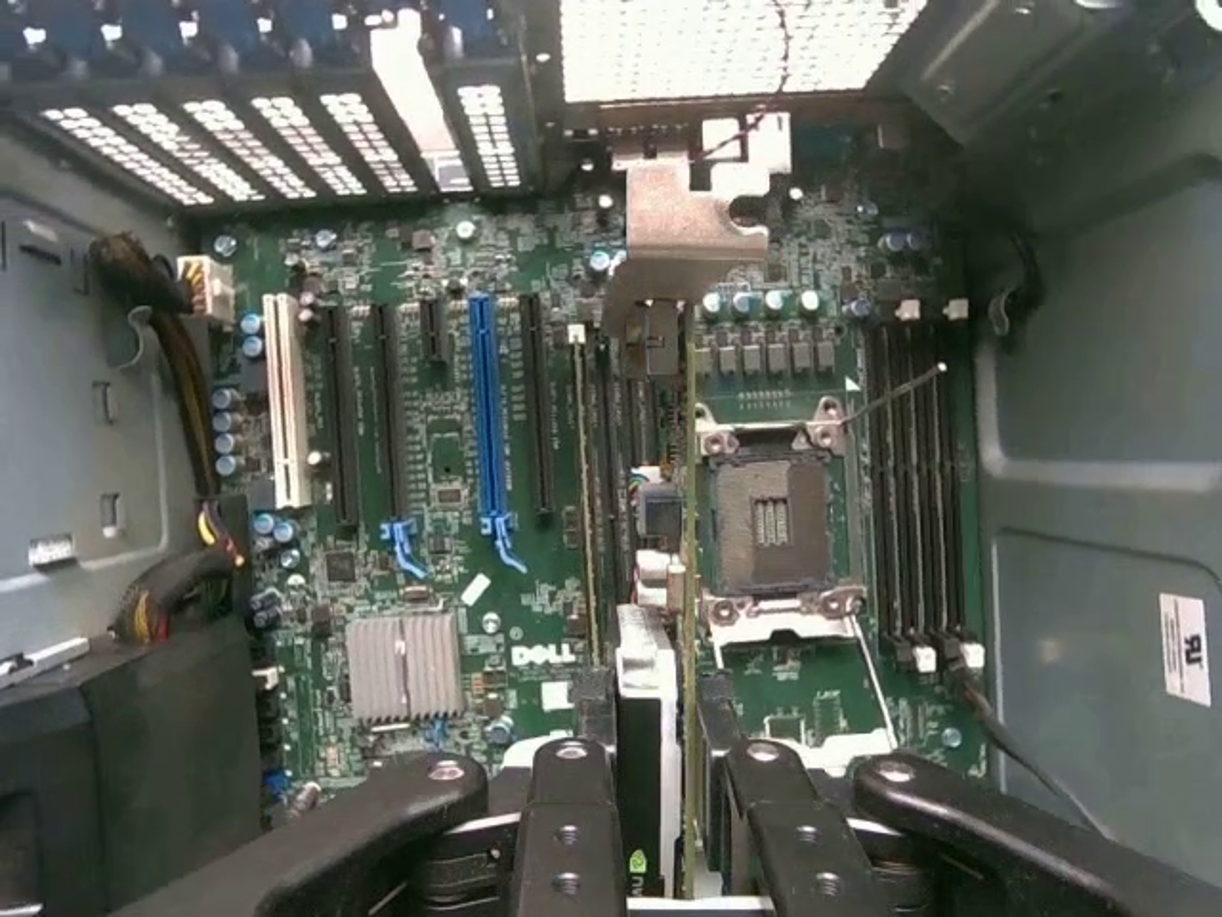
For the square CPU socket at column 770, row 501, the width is 0.048m.
